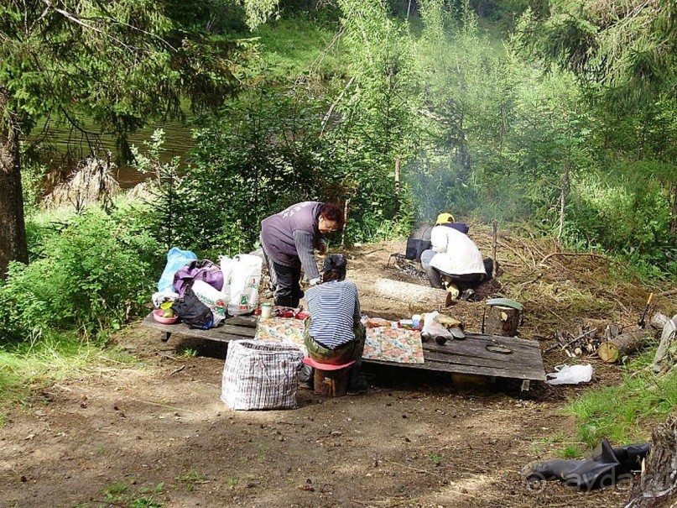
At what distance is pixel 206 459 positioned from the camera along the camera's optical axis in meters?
4.59

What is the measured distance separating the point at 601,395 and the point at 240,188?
6403 millimetres

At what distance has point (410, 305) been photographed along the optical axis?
28.7 ft

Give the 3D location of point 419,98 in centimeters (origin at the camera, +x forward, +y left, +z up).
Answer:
(1398, -161, 311)

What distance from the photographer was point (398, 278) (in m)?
10.0

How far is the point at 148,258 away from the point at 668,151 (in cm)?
903

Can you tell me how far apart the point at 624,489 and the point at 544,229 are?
28.6 ft

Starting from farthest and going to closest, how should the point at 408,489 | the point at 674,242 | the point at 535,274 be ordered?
the point at 674,242, the point at 535,274, the point at 408,489

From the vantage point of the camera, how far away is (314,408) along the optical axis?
18.6ft

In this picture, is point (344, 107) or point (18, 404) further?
point (344, 107)

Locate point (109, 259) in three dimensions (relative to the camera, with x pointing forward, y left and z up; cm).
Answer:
(730, 240, -6)

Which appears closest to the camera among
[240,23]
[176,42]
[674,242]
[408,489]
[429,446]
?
[408,489]

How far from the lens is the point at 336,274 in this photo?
5969mm

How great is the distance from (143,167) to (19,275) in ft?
11.2

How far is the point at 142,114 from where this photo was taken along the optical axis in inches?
293

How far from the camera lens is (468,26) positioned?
1734 cm

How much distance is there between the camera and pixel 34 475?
4.31m

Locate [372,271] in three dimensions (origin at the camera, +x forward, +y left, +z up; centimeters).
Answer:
(1024, -51, -26)

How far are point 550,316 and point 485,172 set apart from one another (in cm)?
637

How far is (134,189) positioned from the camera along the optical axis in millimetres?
14008

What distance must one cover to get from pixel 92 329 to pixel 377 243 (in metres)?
5.84

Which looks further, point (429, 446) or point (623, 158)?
point (623, 158)

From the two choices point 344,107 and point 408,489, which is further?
point 344,107
